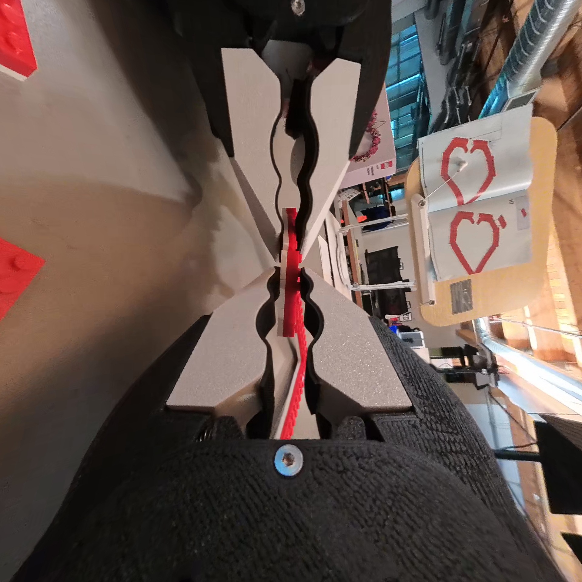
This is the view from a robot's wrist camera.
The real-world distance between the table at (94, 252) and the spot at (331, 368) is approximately 10.0 cm.
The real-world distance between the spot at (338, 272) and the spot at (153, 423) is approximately 46.5 cm.
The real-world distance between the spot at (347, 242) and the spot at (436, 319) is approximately 127.9 cm.
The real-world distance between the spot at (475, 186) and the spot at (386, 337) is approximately 46.2 cm.
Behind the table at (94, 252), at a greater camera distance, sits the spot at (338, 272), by 40.6 cm.
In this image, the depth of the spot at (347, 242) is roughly 171.4 cm.
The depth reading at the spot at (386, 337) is 8.6 cm.
